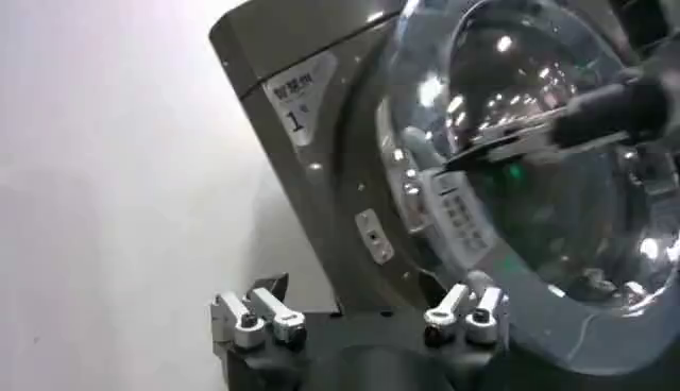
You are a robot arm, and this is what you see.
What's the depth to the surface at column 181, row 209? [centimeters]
133.6
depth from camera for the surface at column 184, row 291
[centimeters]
131.4
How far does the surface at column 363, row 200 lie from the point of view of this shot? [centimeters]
57.3
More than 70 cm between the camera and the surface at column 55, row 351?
Yes
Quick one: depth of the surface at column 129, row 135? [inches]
52.9
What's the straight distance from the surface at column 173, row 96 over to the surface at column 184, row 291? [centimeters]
75.4
